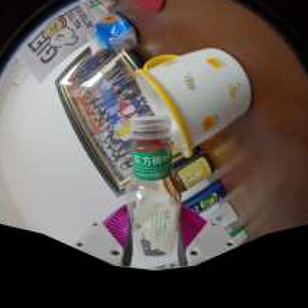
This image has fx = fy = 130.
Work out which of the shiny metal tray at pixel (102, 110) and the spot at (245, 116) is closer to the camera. The spot at (245, 116) is in front.
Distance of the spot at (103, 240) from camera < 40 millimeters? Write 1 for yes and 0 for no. 0
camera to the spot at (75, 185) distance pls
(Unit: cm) Approximately 51.8 centimeters.
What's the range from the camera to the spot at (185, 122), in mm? 77 millimeters or so.
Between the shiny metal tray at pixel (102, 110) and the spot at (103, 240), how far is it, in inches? 16.4 inches
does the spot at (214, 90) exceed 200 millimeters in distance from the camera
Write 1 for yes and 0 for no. 0
